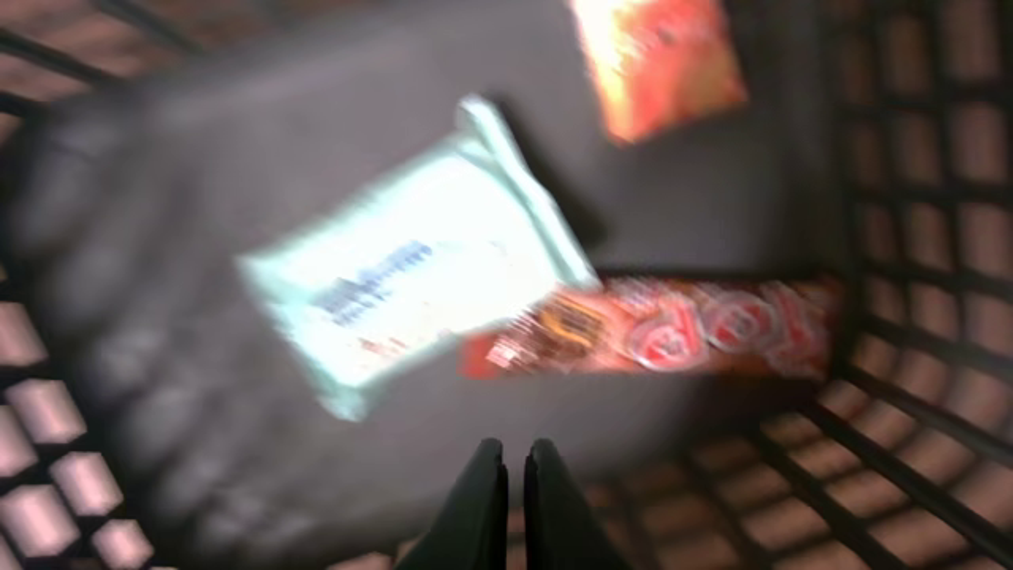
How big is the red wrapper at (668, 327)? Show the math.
Physical size ~ 15.4 cm
Edges: (507, 327), (830, 328)
Size in pixels = sqrt((830 - 507)**2 + (328 - 327)**2) = 323 px
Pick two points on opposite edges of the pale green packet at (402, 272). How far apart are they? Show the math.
Physical size ~ 13.2 cm
Edges: (290, 342), (540, 186)
Size in pixels = sqrt((540 - 290)**2 + (342 - 186)**2) = 295 px
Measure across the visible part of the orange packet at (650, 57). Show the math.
Physical size ~ 5.5 cm
Edges: (590, 74), (729, 35)
Size in pixels = sqrt((729 - 590)**2 + (74 - 35)**2) = 144 px
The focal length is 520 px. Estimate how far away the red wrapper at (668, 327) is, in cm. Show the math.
Distance from the camera = focal length * physical size / size in pixels = 520 * 15.4 / 323 = 24.8 cm
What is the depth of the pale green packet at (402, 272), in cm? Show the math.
Distance from the camera = focal length * physical size / size in pixels = 520 * 13.2 / 295 = 23.3 cm
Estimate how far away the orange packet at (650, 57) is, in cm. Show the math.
Distance from the camera = focal length * physical size / size in pixels = 520 * 5.5 / 144 = 19.9 cm
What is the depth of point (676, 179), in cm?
23.4
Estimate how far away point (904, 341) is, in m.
0.233
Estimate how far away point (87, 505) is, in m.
0.212
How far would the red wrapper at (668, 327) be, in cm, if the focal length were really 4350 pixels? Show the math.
Distance from the camera = focal length * physical size / size in pixels = 4350 * 15.4 / 323 = 207.4 cm
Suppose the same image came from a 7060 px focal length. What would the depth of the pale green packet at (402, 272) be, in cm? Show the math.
Distance from the camera = focal length * physical size / size in pixels = 7060 * 13.2 / 295 = 315.9 cm
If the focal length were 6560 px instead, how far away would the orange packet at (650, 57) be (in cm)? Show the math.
Distance from the camera = focal length * physical size / size in pixels = 6560 * 5.5 / 144 = 250.6 cm
